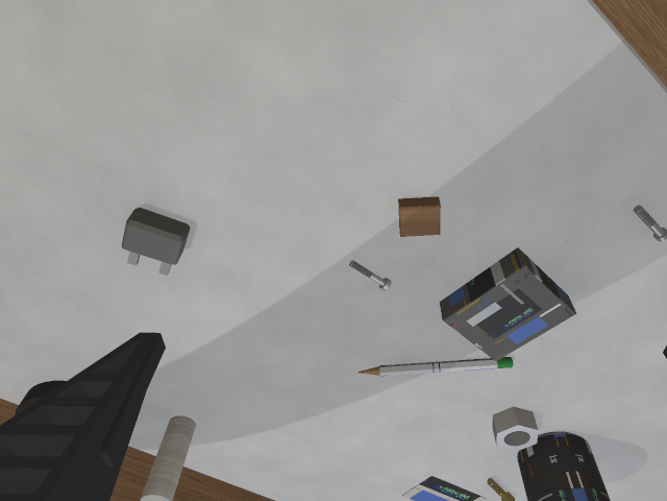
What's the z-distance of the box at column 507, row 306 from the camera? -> 362 millimetres or so.
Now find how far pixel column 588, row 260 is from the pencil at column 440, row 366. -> That's roughly 151 millimetres.
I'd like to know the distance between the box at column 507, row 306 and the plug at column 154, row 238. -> 252 millimetres
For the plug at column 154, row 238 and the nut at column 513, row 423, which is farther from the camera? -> That's the nut.
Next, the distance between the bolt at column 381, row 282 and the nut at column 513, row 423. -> approx 206 millimetres
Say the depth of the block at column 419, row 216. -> 331 millimetres from the camera.
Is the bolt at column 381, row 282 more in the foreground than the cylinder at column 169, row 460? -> yes
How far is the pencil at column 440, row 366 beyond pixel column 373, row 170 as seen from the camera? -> It's 101 millimetres deeper.
